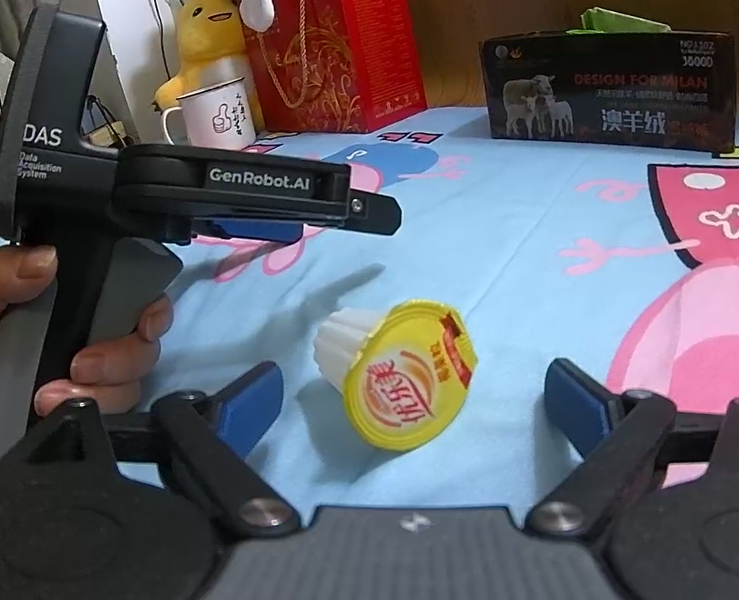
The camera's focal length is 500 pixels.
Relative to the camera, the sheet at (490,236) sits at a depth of 24.6 centimeters.
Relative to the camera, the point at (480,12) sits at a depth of 46.9 centimeters.
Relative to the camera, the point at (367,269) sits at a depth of 24.8 centimeters.
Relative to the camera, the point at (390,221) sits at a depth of 22.1 centimeters.
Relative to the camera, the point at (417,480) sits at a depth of 14.0 centimeters.
